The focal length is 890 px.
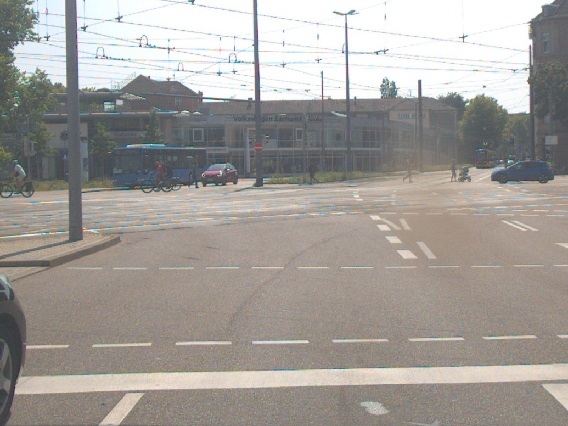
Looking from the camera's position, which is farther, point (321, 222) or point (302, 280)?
point (321, 222)

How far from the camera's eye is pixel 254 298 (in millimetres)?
10479

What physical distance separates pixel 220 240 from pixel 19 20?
68040 mm

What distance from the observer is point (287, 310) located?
941 cm

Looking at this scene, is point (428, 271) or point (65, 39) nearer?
point (428, 271)

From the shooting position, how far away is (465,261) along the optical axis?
48.5 ft

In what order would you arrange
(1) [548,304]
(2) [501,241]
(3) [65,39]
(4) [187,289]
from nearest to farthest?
(1) [548,304], (4) [187,289], (3) [65,39], (2) [501,241]

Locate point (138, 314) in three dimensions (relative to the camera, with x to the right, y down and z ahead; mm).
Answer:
(-1507, 1000, 9361)

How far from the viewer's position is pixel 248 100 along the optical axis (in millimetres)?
58186

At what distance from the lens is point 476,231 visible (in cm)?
2027

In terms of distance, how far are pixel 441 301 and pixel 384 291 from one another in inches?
40.5

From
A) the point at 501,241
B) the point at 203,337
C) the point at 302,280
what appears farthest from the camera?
the point at 501,241

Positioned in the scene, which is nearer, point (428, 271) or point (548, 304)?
point (548, 304)

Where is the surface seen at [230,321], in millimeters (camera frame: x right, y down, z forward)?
(-533, 1027, 8949)

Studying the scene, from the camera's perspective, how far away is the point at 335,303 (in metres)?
10.1

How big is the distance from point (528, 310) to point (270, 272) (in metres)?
4.70

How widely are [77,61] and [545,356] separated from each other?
39.5 feet

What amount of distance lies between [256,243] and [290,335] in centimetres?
981

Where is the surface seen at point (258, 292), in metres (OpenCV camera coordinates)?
(-0.30, 0.92, 10.92)

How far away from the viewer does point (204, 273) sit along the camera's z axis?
1308 centimetres

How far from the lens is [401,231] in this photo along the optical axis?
67.9 ft

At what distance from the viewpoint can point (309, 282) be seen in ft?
39.3

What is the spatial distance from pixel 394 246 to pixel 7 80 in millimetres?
64362
